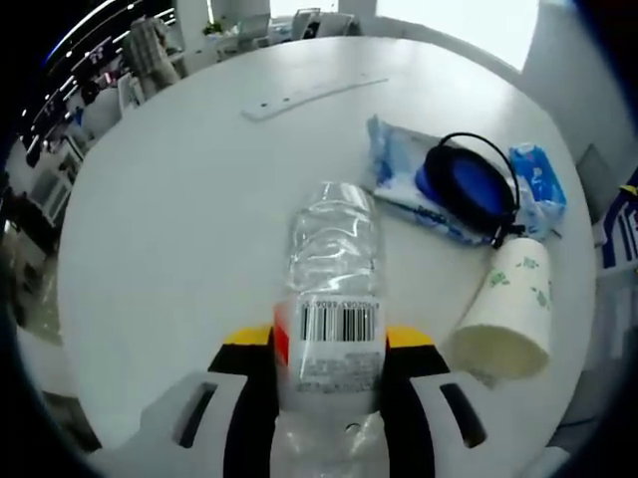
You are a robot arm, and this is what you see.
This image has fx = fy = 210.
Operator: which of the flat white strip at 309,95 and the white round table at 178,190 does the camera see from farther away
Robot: the flat white strip
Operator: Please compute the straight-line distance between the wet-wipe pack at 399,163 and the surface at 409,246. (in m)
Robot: 0.074 metres
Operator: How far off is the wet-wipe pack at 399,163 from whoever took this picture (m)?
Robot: 0.170 metres
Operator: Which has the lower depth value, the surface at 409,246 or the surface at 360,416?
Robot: the surface at 360,416
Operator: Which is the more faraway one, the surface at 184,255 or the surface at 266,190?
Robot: the surface at 266,190
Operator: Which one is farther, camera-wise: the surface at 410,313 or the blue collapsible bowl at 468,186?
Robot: the blue collapsible bowl at 468,186
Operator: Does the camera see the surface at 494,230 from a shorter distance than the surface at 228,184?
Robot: yes
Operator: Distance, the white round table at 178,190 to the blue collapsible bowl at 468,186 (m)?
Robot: 0.288 metres
